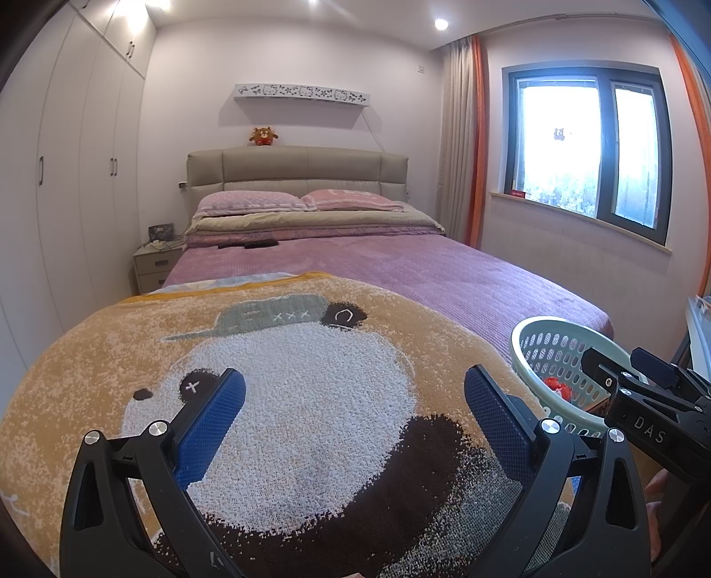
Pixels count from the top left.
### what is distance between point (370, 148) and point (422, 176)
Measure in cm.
63.4 cm

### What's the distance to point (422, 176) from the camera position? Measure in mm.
2581 mm

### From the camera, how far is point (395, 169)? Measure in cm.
231.8 cm

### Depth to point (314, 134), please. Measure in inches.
81.2 in

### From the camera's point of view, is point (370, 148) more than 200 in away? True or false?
False

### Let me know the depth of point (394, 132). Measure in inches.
91.0 in

